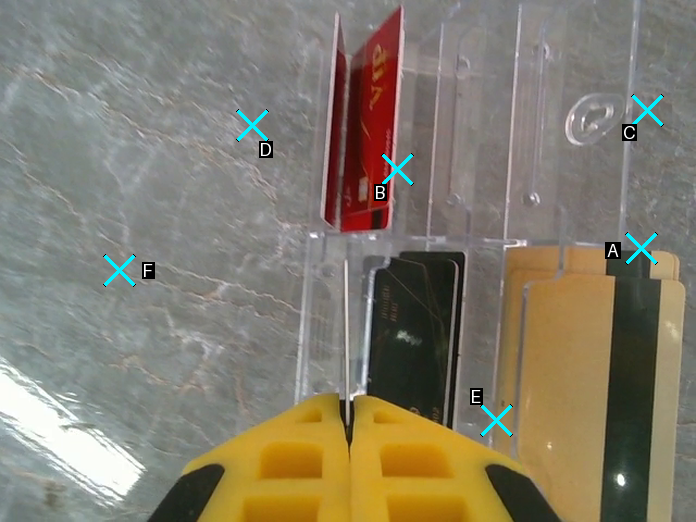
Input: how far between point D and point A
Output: 9.5 inches
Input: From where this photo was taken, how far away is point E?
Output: 6.3 inches
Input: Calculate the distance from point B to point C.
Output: 6.5 inches
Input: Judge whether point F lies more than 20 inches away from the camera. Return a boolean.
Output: false
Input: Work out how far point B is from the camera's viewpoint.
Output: 9.2 inches
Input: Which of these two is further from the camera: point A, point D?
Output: point A
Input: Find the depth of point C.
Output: 10.2 inches
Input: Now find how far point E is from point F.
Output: 7.3 inches
